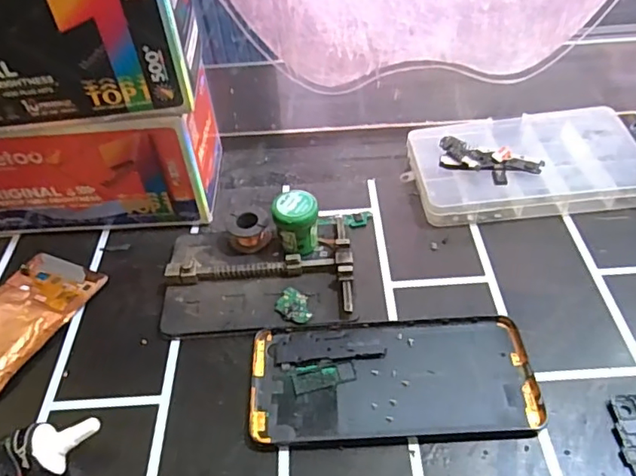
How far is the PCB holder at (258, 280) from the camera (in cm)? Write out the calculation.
Edges: (164, 283), (353, 266)
Physical size ≈ 13.0 cm
Size in pixels = √((353 − 164)² + (283 − 266)²) = 190 px
Focal length ≈ 540 px
Depth = focal length × physical size / size in pixels = 540 × 13.0 / 190 = 36.9 cm
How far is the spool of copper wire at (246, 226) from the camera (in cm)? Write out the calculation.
Edges: (250, 206), (250, 253)
Physical size ≈ 3.4 cm
Size in pixels = 253 − 206 = 47 px
Depth = focal length × physical size / size in pixels = 540 × 3.4 / 47 = 39.1 cm
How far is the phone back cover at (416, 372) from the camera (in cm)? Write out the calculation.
Edges: (250, 391), (534, 374)
Physical size ≈ 16.8 cm
Size in pixels = √((534 − 250)² + (391 − 374)²) = 285 px
Depth = focal length × physical size / size in pixels = 540 × 16.8 / 285 = 31.8 cm
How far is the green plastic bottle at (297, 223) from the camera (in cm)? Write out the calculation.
Edges: (294, 189), (294, 253)
Physical size ≈ 4.5 cm
Size in pixels = 253 − 189 = 64 px
Depth = focal length × physical size / size in pixels = 540 × 4.5 / 64 = 38.0 cm
